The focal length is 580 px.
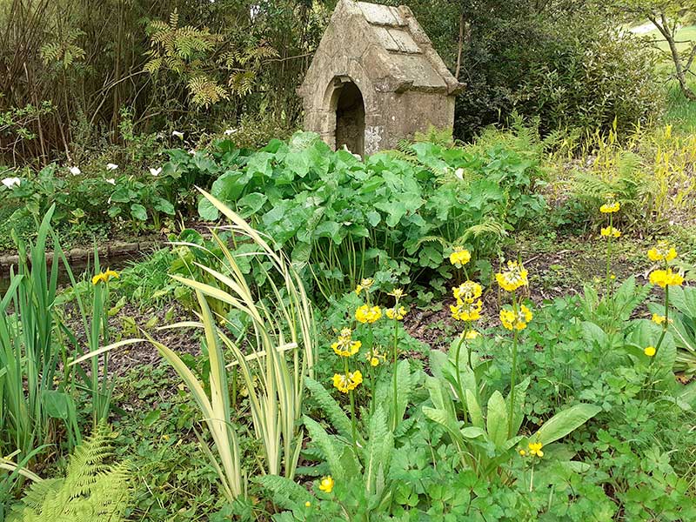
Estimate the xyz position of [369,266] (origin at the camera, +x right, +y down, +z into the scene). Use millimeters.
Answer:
(103, 27, 2818)

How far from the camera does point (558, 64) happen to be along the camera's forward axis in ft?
22.0

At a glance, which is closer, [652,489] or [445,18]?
[652,489]

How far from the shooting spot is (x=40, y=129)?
19.9 feet

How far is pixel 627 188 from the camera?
3.51 m

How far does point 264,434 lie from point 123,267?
9.75ft

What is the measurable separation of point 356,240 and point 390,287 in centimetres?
30

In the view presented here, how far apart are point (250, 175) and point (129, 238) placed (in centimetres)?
217

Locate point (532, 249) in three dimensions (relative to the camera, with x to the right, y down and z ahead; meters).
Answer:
(1.08, -0.07, 3.41)

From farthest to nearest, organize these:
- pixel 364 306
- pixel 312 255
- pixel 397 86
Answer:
pixel 397 86 > pixel 312 255 > pixel 364 306

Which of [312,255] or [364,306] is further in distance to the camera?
[312,255]

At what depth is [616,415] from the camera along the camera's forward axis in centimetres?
158

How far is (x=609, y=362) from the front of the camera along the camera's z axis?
67.1 inches

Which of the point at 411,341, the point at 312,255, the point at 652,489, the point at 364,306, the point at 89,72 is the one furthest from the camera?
the point at 89,72

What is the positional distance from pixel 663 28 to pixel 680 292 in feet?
26.3

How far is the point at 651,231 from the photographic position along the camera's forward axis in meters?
3.52

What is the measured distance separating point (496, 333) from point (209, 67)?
5508mm

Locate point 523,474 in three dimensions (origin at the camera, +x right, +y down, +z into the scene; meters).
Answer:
(0.40, 0.48, 1.32)

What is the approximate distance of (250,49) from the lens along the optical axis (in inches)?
251

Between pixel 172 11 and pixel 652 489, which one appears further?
pixel 172 11

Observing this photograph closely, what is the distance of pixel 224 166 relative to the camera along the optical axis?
4.86 meters

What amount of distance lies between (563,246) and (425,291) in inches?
41.0

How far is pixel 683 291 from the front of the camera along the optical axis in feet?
7.00
